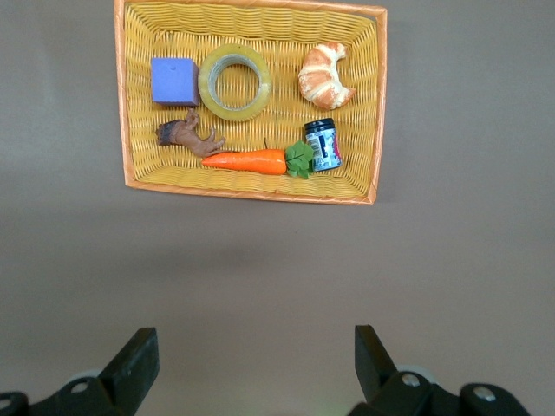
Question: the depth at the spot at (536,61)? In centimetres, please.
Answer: 53.9 centimetres

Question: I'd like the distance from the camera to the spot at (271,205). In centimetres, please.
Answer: 58.0 centimetres

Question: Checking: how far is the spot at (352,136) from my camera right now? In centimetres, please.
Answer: 56.2 centimetres

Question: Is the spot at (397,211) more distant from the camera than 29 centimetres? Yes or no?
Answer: yes

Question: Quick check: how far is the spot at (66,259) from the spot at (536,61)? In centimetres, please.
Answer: 86.5 centimetres

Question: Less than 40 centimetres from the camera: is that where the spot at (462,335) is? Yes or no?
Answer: no

